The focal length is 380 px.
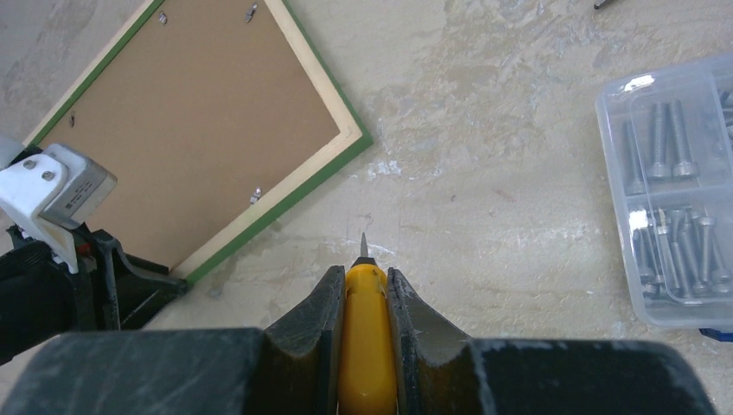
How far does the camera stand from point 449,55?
29.4 cm

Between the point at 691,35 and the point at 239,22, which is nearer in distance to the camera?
the point at 691,35

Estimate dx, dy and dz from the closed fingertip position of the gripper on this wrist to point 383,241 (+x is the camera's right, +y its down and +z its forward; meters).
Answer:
(0.010, -0.003, 0.148)

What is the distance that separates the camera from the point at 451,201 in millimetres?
278

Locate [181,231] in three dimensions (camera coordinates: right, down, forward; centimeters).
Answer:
(-19.3, 1.9, 37.5)

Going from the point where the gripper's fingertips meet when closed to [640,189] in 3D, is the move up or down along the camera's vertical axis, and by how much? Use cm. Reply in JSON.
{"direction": "up", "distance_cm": 3.9}

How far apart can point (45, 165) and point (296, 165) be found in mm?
168

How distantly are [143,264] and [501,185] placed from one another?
0.316m

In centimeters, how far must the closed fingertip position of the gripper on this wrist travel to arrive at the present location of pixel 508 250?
14.5

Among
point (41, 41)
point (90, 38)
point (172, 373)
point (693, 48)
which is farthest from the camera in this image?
point (41, 41)

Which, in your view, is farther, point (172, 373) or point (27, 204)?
point (27, 204)

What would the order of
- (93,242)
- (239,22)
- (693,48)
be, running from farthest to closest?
(239,22)
(93,242)
(693,48)

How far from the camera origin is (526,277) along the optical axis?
25.0 cm

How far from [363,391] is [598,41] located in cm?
27.7

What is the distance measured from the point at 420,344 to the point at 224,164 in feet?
1.107

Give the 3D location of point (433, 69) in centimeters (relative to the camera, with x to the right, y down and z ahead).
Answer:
(4.8, -11.4, 29.8)

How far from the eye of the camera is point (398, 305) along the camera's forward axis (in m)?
0.101

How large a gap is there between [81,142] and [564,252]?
56.5cm

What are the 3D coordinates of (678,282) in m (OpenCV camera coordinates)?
(0.153, 0.035, 0.186)

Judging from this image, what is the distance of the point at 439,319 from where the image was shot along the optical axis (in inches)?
3.60

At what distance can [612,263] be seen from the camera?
231 mm

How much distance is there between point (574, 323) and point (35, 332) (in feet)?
1.126

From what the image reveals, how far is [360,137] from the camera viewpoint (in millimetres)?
299

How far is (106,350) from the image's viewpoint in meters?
0.033

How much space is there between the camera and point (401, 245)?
290 millimetres

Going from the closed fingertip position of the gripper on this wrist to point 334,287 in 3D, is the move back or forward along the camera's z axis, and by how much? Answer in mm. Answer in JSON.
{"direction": "back", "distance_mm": 33}

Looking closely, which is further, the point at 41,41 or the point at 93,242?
the point at 41,41
